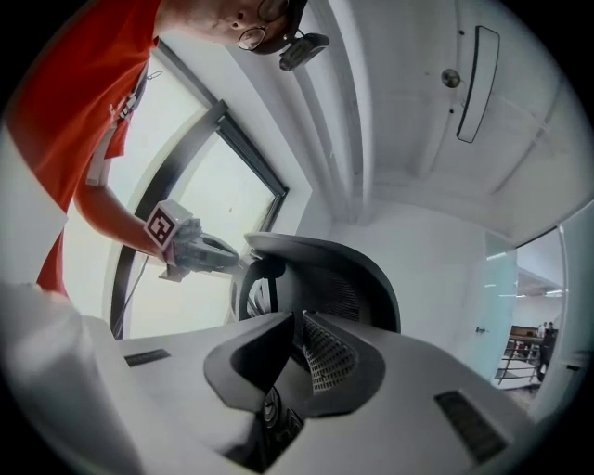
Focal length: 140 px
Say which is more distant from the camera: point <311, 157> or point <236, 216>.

Point <311, 157>.

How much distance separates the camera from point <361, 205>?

About 196.6 centimetres.

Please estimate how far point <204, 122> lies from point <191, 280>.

About 102.7 centimetres.

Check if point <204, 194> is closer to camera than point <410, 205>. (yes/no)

Yes.

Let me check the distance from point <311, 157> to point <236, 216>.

About 90.8 centimetres.

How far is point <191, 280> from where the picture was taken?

About 81.2 centimetres.

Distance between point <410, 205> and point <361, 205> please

About 84.0 centimetres.

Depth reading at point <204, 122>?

About 61.5 centimetres.

